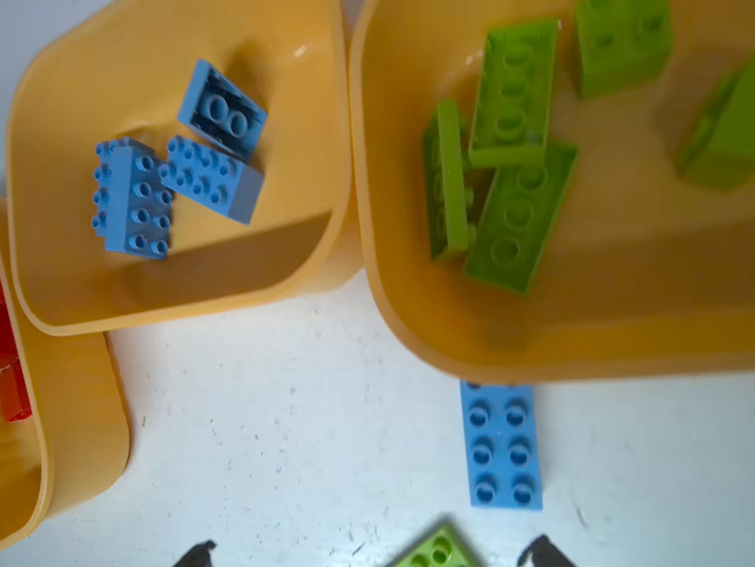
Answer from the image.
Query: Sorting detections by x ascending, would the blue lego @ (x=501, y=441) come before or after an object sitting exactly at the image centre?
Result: After
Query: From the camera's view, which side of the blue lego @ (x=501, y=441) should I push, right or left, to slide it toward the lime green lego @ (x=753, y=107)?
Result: Left
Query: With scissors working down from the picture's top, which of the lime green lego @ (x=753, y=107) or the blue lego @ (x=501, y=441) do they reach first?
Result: The lime green lego
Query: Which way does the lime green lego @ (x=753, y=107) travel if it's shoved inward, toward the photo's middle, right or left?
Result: Left
